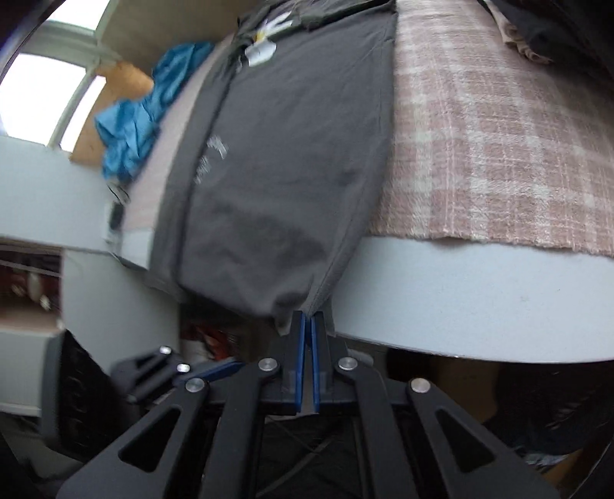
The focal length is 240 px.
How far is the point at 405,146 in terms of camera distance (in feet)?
0.521

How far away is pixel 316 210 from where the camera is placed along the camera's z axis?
0.643ft

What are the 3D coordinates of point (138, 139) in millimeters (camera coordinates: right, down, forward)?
(-469, -333, 481)

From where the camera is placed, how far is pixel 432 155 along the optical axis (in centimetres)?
14.5

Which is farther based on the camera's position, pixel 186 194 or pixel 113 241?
pixel 113 241

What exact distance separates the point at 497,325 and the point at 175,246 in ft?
1.176

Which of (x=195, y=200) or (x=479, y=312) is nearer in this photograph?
(x=479, y=312)

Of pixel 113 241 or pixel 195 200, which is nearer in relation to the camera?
pixel 195 200

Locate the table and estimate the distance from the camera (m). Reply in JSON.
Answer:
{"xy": [460, 299], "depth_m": 0.130}

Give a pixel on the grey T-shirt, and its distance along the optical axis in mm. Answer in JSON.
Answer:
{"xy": [284, 161], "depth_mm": 220}

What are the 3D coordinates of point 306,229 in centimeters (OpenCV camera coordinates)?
(0.0, -2.4, 19.6)

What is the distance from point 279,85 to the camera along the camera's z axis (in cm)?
24.6

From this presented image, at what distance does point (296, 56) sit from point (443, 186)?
272 millimetres

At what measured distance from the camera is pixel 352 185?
181 mm

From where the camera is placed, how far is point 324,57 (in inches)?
8.50

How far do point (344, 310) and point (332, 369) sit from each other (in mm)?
106

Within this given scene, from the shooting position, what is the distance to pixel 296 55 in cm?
24.0

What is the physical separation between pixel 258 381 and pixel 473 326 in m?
0.135

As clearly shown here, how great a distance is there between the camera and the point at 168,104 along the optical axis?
1.635 feet
